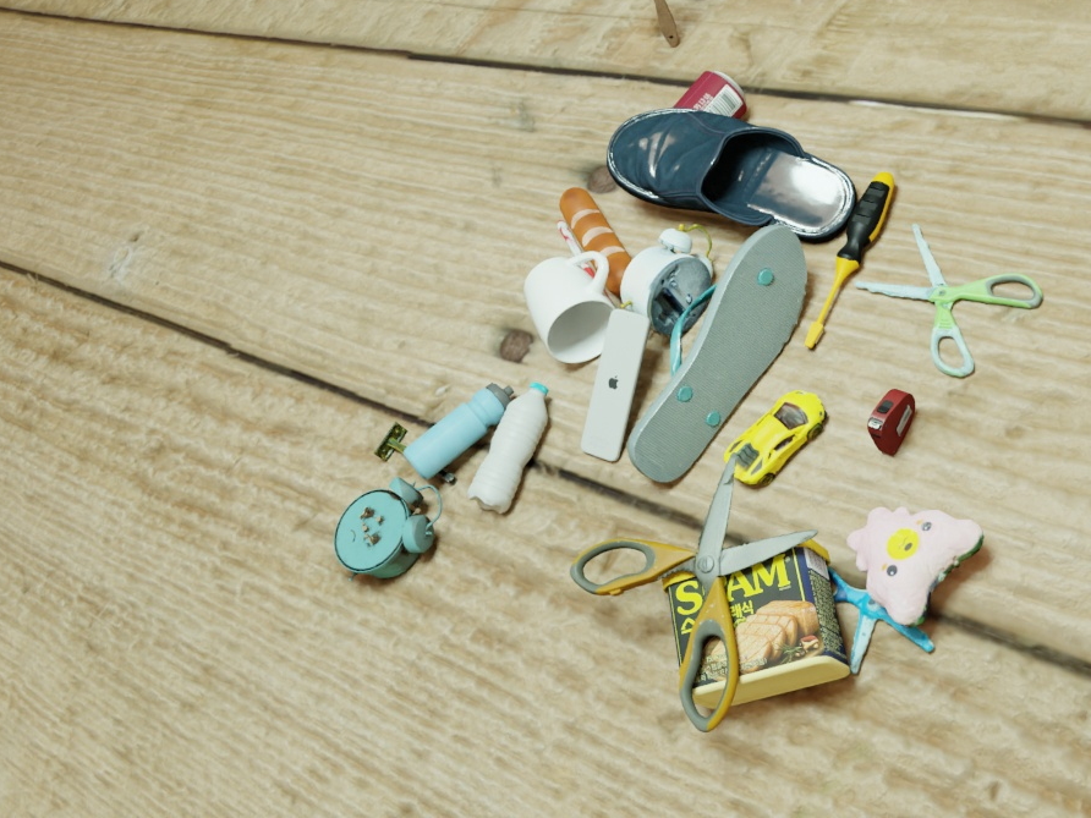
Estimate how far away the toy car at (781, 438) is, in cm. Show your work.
Opposite edges: (734, 477), (819, 398)
Actual size across the view ≈ 10.6 cm
Size in the image = √((819 − 734)² + (477 − 398)²) = 116 px
Focal length ≈ 1120 px
Distance from the camera = focal length × actual size / size in the image = 1120 × 10.6 / 116 = 102.3 cm
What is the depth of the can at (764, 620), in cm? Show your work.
Opposite edges: (676, 646), (835, 608)
Actual size across the view ≈ 13.4 cm
Size in the image = √((835 − 676)² + (646 − 608)²) = 163 px
Distance from the camera = focal length × actual size / size in the image = 1120 × 13.4 / 163 = 92.1 cm
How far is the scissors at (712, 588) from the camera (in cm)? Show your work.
Opposite edges: (582, 587), (752, 447)
Actual size across the view ≈ 18.0 cm
Size in the image = √((752 − 582)² + (587 − 447)²) = 220 px
Distance from the camera = focal length × actual size / size in the image = 1120 × 18.0 / 220 = 91.6 cm
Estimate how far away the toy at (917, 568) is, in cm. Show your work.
Opposite edges: (970, 519), (890, 618)
Actual size across the view ≈ 10.2 cm
Size in the image = √((970 − 890)² + (618 − 519)²) = 127 px
Distance from the camera = focal length × actual size / size in the image = 1120 × 10.2 / 127 = 90.0 cm
